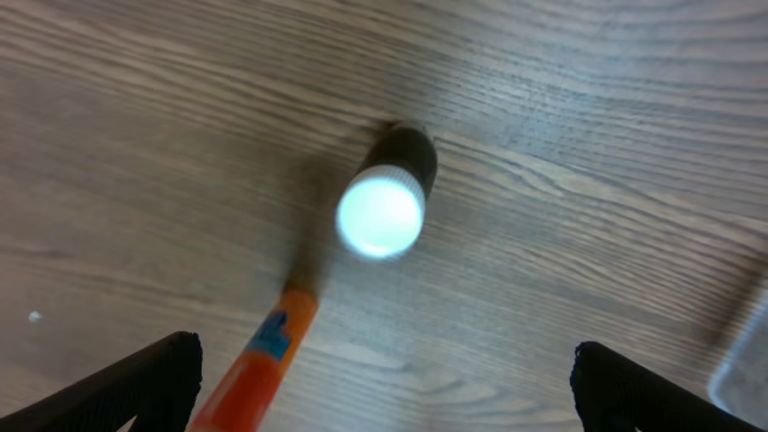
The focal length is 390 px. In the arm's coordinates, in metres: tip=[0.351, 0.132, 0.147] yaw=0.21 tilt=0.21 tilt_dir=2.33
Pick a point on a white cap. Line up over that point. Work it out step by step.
White cap: at (379, 211)
Spot straight below the gripper: (411, 203)
Offset right in the picture ≈ -0.007 m
Offset up in the picture ≈ 0.022 m (measured parallel to the ground, though from here the point appears below the landing spot)
Picture right, in the arm's axes = (cos(yaw), sin(yaw)) = (cos(0.21), sin(0.21)) = (0.978, 0.208)
Picture up, in the arm's axes = (-sin(yaw), cos(yaw)) = (-0.208, 0.978)
Move = offset right · picture right + offset up · picture up = -0.007 · (0.978, 0.208) + 0.022 · (-0.208, 0.978) = (-0.011, 0.020) m
Goal = tip + move = (0.351, 0.132) + (-0.011, 0.020) = (0.340, 0.152) m
Distance to move = √((-0.011)² + 0.020²) = 0.023 m
Already lined up (within 0.02 m)? 0.023 ≥ 0.02, so no
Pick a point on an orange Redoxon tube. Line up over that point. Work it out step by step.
Orange Redoxon tube: at (233, 412)
Spot straight below the gripper: (411, 203)
Offset right in the picture ≈ -0.074 m
Offset up in the picture ≈ -0.076 m
Picture right, in the arm's axes = (cos(yaw), sin(yaw)) = (cos(0.21), sin(0.21)) = (0.978, 0.208)
Picture up, in the arm's axes = (-sin(yaw), cos(yaw)) = (-0.208, 0.978)
Move = offset right · picture right + offset up · picture up = -0.074 · (0.978, 0.208) + (-0.076) · (-0.208, 0.978) = (-0.057, -0.090) m
Goal = tip + move = (0.351, 0.132) + (-0.057, -0.090) = (0.294, 0.042) m
Distance to move = √((-0.057)² + (-0.090)²) = 0.107 m
Already lined up (within 0.02 m)? 0.107 ≥ 0.02, so no
